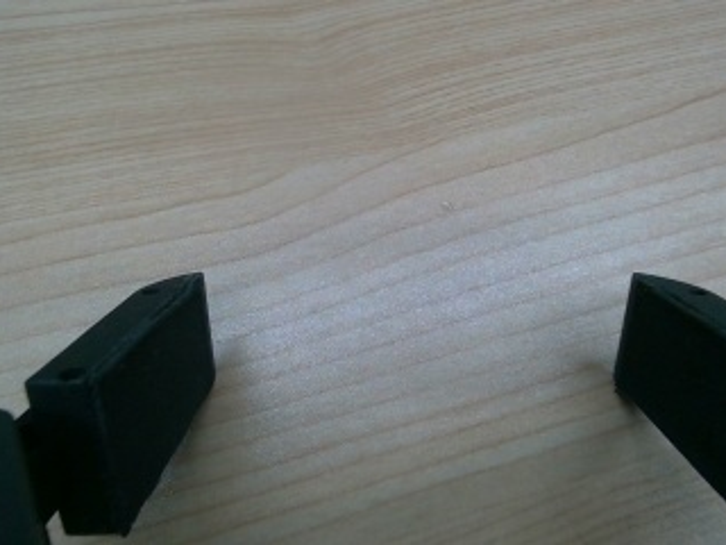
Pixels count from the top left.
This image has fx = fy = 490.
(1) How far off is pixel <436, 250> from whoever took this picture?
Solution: The camera is 11.4 centimeters from pixel <436, 250>.
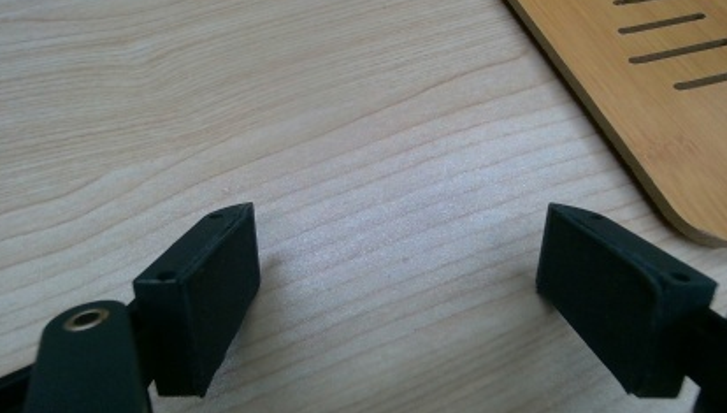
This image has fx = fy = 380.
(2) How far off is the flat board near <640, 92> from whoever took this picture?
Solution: The camera is 12.6 centimeters from the flat board near <640, 92>.
